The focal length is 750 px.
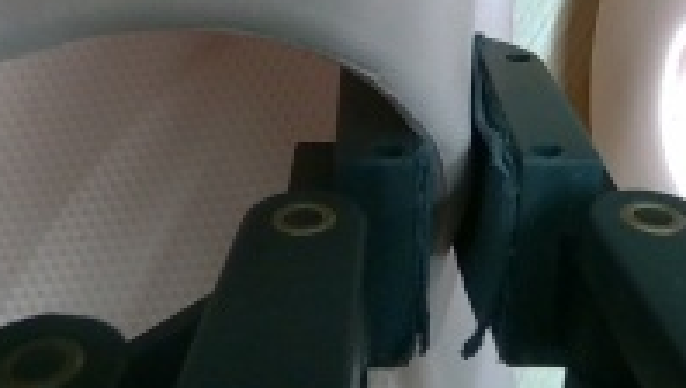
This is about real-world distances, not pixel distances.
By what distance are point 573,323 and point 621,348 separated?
0.016 metres

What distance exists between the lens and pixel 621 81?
0.168 meters

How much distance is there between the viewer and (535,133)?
88 mm

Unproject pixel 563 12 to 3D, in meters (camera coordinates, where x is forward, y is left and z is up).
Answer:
(0.188, -0.057, 0.047)

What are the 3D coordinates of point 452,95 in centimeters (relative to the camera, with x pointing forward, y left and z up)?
(9.4, -1.4, 1.3)

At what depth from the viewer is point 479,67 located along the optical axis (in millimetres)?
110

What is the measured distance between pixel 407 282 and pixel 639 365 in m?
0.030

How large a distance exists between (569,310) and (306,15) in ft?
0.148

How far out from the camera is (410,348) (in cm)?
9.3

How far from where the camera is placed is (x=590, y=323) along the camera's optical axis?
80 millimetres

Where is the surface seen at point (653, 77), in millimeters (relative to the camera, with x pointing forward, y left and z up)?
(161, -69, 26)

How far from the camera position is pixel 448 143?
0.310 ft

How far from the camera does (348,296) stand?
0.226ft

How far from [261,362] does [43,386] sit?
0.017 metres

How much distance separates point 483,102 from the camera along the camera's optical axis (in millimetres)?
101

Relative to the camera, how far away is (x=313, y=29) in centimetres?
8.6
